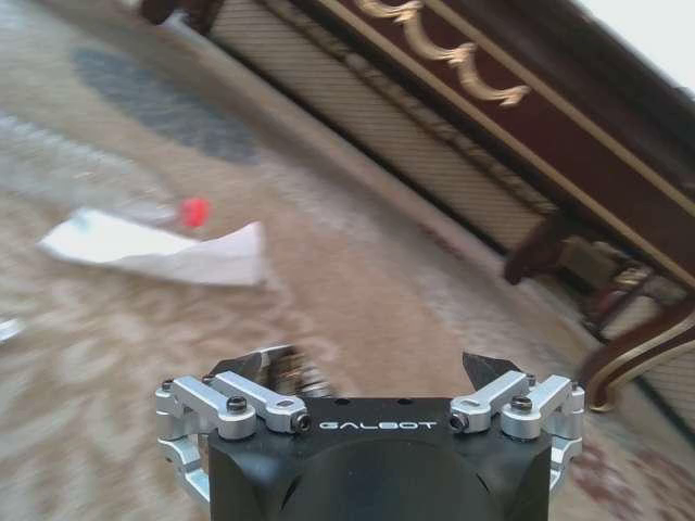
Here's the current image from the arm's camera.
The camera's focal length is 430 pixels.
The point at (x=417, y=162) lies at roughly 187.2 cm from the camera.
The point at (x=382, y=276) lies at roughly 77.1 cm from the camera.
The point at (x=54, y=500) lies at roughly 21.0 cm from the camera.
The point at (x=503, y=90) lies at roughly 70.1 cm from the camera.
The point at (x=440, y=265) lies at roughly 110.8 cm from the camera.
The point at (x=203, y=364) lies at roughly 34.3 cm from the camera.
